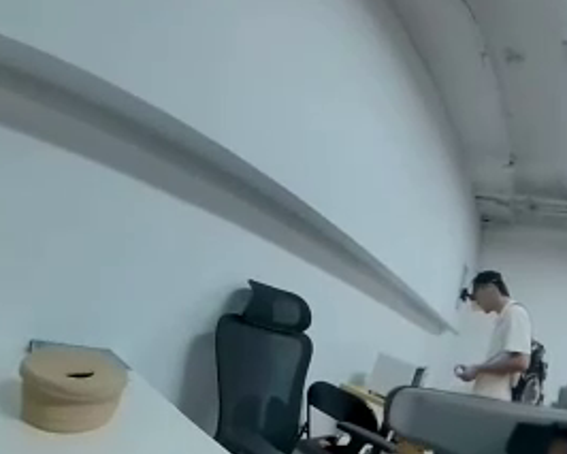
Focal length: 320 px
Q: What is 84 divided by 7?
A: 84 divided by 7 is 12.
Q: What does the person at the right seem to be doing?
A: Handling something small while standing
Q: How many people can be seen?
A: One person
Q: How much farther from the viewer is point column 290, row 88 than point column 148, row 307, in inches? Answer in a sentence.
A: From the camera, point column 290, row 88 is more distant than point column 148, row 307 by 12.8 in.
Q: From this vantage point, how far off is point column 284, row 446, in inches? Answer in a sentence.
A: Relative to the camera, point column 284, row 446 sits at a depth of 44.7 in.
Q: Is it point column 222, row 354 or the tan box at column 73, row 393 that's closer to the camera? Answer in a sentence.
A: Comparing point column 222, row 354 with the tan box at column 73, row 393, the nearer to the camera is the tan box at column 73, row 393.
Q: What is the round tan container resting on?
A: The round tan container is on a white table.
